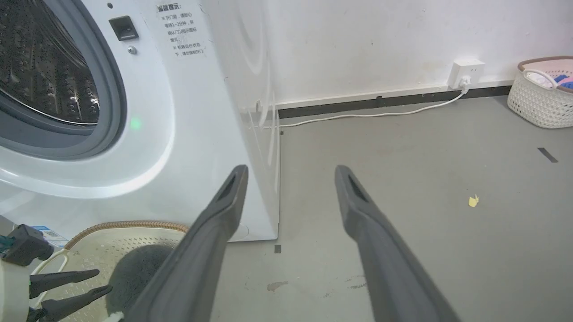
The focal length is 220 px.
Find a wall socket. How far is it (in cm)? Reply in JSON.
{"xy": [468, 67], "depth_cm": 72.8}
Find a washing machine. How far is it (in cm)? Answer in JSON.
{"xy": [138, 111], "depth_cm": 29.0}
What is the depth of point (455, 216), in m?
0.519
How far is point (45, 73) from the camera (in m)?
0.428
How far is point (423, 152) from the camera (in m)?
0.671
